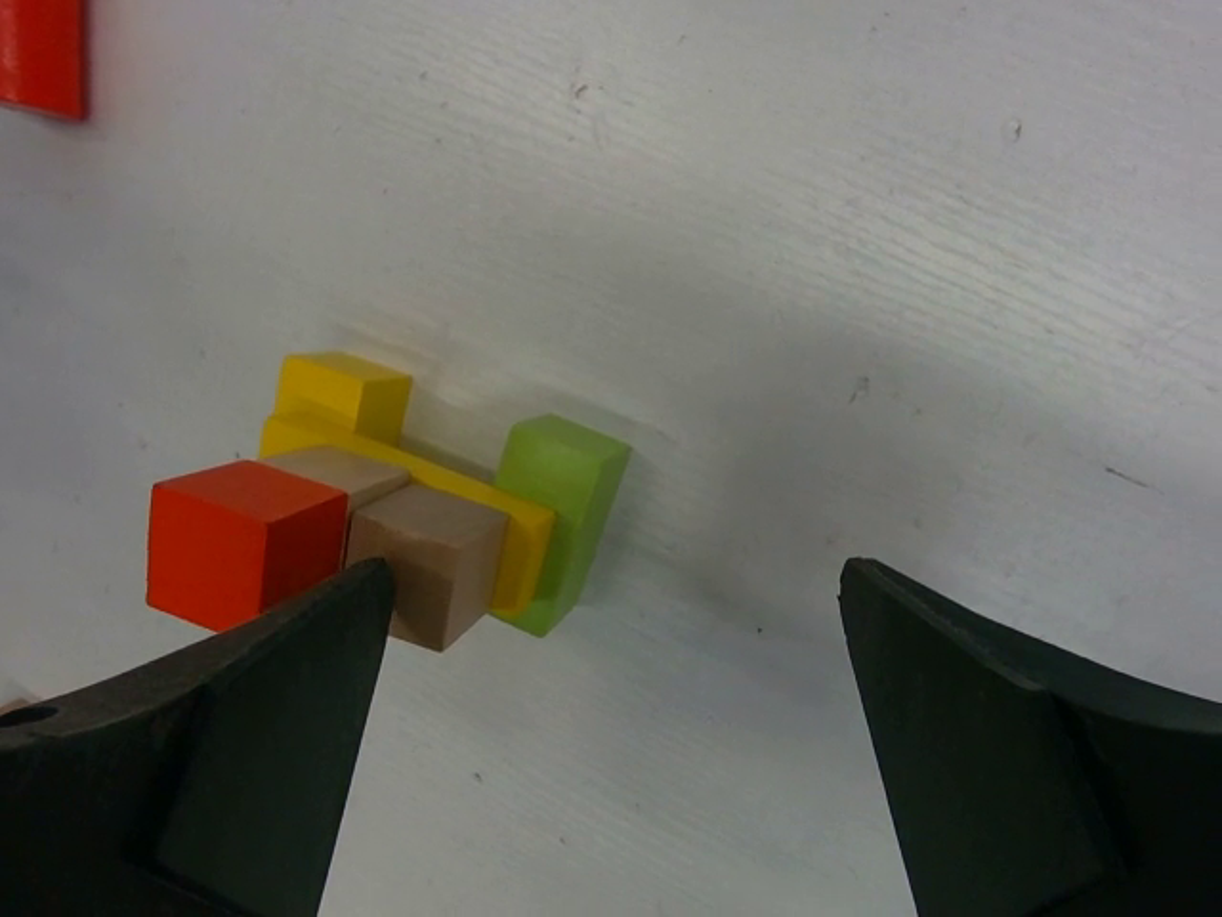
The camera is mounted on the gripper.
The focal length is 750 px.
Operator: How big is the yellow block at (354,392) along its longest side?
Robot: Approximately 3.2 centimeters
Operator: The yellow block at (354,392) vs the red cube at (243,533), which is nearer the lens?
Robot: The red cube
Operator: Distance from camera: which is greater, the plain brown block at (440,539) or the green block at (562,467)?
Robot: The green block
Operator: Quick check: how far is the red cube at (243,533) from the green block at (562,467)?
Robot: Approximately 7.1 centimeters
